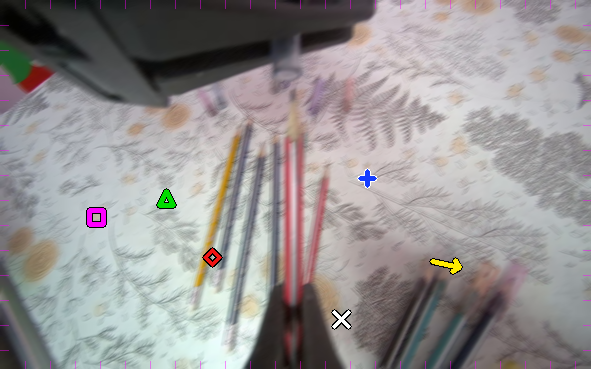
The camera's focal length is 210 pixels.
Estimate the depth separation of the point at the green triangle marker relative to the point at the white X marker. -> approximately 59 millimeters
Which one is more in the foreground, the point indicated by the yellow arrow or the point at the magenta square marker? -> the point indicated by the yellow arrow
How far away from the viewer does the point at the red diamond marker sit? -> approximately 201 millimeters
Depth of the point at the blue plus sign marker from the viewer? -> approximately 213 millimeters
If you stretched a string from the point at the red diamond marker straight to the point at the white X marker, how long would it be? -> approximately 128 millimeters
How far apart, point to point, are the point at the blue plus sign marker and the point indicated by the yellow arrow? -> approximately 104 millimeters
